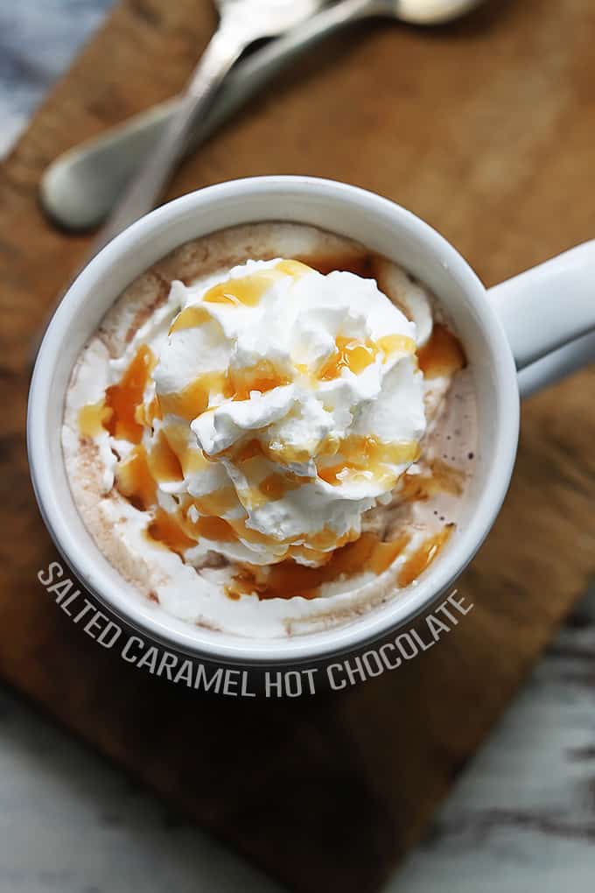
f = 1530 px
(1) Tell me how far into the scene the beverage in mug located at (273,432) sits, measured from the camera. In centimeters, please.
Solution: Roughly 26.4 centimeters from the viewpoint.
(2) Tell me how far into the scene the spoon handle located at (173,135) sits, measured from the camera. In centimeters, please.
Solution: Roughly 35.0 centimeters from the viewpoint.
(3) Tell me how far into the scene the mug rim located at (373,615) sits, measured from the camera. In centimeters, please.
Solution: Roughly 27.8 centimeters from the viewpoint.
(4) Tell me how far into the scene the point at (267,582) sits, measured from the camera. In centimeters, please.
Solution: Roughly 28.7 centimeters from the viewpoint.
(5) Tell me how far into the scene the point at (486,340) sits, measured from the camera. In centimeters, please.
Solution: Roughly 28.0 centimeters from the viewpoint.
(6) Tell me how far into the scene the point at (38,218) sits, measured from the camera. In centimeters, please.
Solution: Roughly 35.6 centimeters from the viewpoint.
